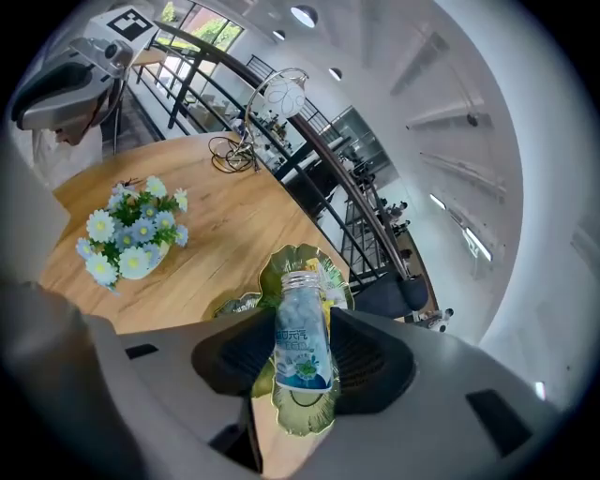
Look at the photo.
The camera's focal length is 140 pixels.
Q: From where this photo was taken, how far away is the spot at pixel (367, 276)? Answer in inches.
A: 54.7
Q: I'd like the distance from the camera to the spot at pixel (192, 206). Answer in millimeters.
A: 325
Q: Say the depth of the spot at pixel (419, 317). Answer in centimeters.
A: 291.5
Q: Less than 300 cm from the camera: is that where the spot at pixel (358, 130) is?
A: No.
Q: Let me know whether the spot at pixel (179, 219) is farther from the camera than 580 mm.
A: No.
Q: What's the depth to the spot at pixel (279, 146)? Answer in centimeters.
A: 82.7
